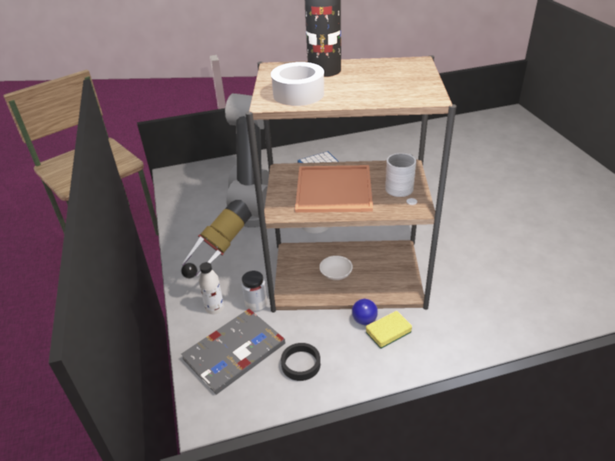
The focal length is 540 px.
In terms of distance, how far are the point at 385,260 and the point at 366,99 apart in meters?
0.581

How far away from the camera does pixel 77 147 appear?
1425 mm

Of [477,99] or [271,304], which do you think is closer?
[271,304]

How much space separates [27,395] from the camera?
2.238m

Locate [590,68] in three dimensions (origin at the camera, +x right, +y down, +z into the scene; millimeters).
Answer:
(984, -562, 1870)

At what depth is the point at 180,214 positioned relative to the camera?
70.60 inches

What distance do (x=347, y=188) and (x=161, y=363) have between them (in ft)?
3.816

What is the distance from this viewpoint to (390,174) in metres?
1.284

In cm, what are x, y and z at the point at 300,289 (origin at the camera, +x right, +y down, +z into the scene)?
(-2.0, 16.1, 147.3)

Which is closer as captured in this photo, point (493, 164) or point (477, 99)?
point (493, 164)

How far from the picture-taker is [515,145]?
6.697 ft

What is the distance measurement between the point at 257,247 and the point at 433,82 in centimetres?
74.7

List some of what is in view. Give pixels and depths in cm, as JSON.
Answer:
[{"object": "mug", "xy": [400, 177], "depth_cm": 127.4}, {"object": "book", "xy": [232, 350], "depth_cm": 131.4}, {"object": "ball", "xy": [364, 312], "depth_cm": 134.0}, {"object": "bottle", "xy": [211, 289], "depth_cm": 137.9}]

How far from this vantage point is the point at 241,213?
1.473m

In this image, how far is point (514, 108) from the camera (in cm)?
227.5

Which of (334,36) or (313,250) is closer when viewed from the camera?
(334,36)

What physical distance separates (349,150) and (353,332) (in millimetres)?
905

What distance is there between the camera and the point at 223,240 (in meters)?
1.451
